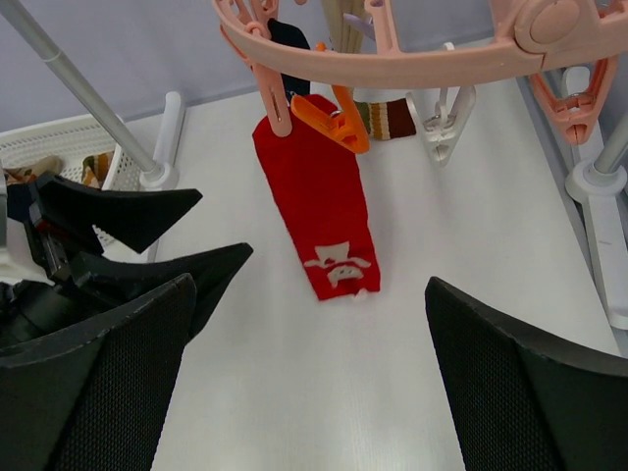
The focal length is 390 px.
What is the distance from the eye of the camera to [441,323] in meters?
0.128

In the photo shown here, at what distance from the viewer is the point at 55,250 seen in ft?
0.781

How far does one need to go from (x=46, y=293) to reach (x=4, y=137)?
639 mm

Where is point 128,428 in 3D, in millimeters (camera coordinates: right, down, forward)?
(-47, 49, 96)

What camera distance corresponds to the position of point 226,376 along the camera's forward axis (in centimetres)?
47.4

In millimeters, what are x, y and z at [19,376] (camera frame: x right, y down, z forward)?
(-48, 23, 61)

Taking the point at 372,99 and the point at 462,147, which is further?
the point at 372,99

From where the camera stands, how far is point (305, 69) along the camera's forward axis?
20.0 centimetres

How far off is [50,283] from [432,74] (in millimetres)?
242

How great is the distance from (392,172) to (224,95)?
38.1 centimetres

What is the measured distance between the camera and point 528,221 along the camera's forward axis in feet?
1.535

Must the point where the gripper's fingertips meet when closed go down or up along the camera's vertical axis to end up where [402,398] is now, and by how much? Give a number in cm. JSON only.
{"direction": "down", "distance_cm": 16.0}

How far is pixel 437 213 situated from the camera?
0.502 meters

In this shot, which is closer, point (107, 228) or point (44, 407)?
point (44, 407)

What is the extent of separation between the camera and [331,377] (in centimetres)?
44.3

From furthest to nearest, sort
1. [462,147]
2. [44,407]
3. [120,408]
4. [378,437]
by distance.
[462,147]
[378,437]
[120,408]
[44,407]

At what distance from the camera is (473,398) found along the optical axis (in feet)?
0.336

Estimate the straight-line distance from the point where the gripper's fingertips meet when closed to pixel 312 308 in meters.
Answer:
0.345

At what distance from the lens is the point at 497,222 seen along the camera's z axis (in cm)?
47.7

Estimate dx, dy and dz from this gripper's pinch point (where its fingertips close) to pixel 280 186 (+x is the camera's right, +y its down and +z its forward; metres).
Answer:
(-0.026, -0.057, 0.163)

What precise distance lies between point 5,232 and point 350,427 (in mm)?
361

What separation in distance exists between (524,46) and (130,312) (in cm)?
18.4

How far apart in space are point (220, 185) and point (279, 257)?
0.172 meters

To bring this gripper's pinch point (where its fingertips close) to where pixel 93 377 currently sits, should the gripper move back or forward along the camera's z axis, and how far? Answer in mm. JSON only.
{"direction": "back", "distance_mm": 68}

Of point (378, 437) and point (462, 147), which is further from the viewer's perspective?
point (462, 147)

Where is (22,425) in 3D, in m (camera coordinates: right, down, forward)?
(-0.048, 0.031, 0.063)

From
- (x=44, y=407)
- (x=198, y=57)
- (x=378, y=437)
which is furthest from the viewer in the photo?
(x=198, y=57)
